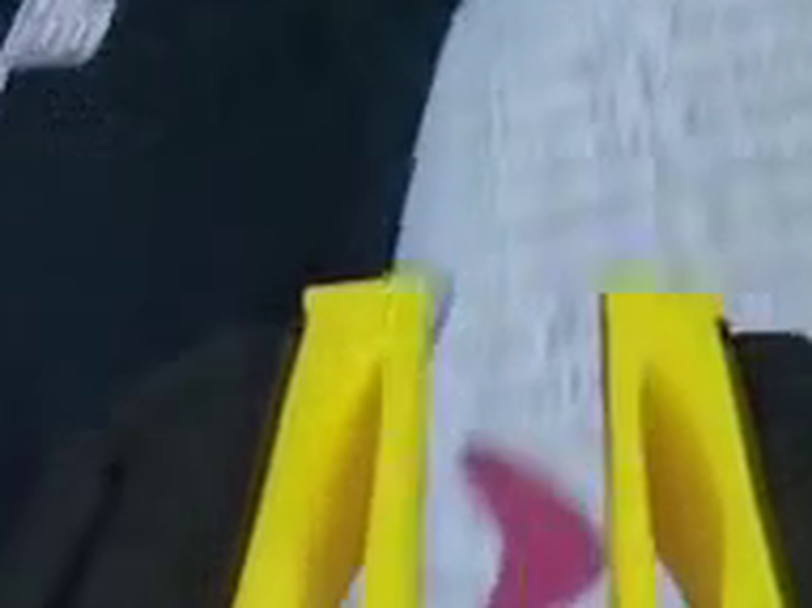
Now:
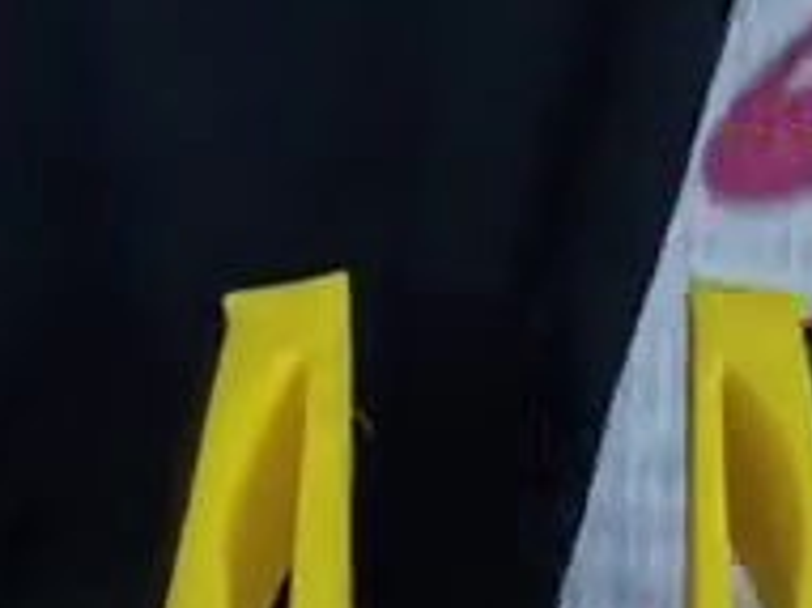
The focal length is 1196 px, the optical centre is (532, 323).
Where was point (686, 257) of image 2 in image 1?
out of view
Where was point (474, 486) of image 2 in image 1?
out of view
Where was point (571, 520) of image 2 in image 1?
out of view
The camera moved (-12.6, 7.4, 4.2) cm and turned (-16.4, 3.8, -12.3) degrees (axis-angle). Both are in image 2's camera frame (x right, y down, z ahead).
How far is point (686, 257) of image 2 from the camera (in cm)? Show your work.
In image 1: out of view, so can't triangulate
Estimated depth ~ 23.6 cm
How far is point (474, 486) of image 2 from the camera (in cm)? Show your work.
In image 1: out of view, so can't triangulate
Estimated depth ~ 24.4 cm
